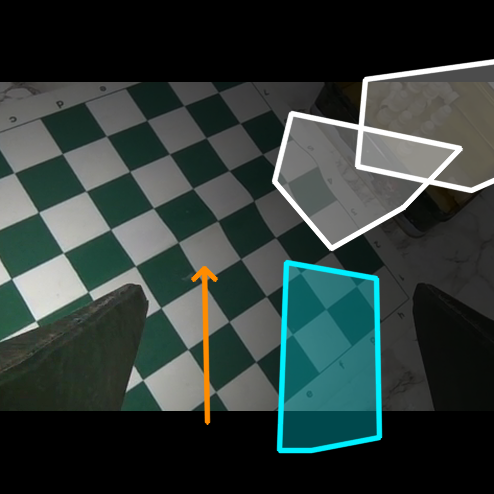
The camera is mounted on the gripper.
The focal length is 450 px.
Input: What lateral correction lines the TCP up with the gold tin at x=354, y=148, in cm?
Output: right: 6.1
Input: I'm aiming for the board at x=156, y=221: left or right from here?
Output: left
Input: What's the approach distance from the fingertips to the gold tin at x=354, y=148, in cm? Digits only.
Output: 25.8
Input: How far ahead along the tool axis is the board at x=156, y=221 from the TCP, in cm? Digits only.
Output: 16.0
